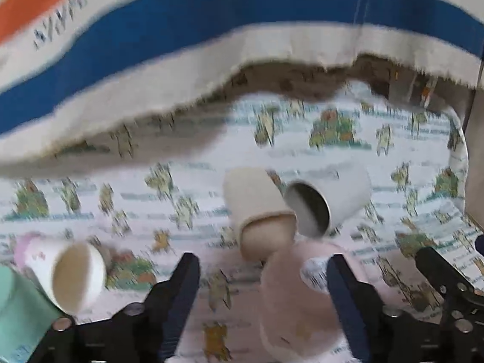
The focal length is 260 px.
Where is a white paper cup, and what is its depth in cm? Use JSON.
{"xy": [317, 212], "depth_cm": 36.6}
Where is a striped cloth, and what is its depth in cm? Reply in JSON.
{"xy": [66, 22], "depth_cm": 18.1}
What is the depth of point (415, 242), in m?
0.341
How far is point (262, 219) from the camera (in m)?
0.291
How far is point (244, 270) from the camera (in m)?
0.295
